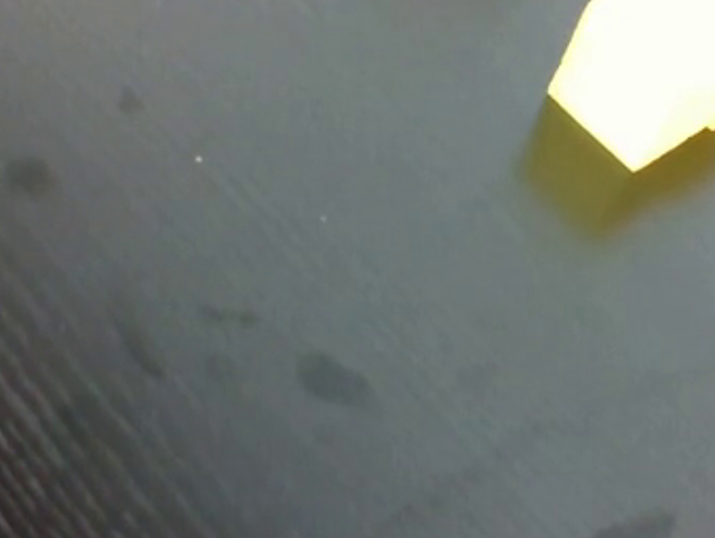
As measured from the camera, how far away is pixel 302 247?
32.6 centimetres

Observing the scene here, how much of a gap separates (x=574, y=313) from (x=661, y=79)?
2.79 inches

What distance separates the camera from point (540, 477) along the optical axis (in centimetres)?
30.2

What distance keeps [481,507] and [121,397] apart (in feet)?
0.281

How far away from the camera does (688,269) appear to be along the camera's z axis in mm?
356

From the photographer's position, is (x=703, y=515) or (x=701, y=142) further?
(x=701, y=142)

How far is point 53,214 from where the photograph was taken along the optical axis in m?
0.315

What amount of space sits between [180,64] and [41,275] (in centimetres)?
8.1

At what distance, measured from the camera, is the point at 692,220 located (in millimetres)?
367

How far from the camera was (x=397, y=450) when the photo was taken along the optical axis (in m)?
0.297

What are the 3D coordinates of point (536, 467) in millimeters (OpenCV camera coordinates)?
(43, 48, 303)

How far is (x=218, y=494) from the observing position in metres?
0.280

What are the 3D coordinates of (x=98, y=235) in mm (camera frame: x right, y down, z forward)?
(-63, -8, 314)

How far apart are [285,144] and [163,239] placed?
48 millimetres

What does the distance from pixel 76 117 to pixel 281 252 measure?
0.211ft

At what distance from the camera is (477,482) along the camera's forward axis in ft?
0.974

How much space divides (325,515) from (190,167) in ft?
0.335

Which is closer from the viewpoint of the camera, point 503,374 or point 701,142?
point 503,374

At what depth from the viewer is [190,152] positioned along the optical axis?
0.337 m

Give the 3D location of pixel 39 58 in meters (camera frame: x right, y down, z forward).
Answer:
(-0.083, -0.056, 0.344)

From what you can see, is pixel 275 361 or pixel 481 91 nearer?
pixel 275 361
